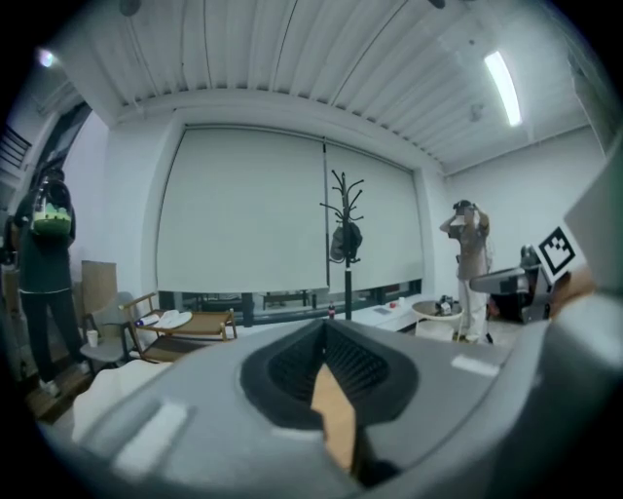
Seen from the camera, of the point at 215,142 and the point at 334,145 the further one is the point at 334,145.
Seen from the camera, of the point at 352,134 and the point at 195,184 the further one is the point at 352,134.
Seen from the camera, of the point at 421,269 and the point at 237,147 the further one is the point at 421,269.
From the viewpoint of this photo, the point at 229,286 is 1.21 m away.
distance from the point at 334,145 to the point at 195,184 is roughly 1.72 m
From the point at 215,142 to the point at 237,147 it is 0.27 m.
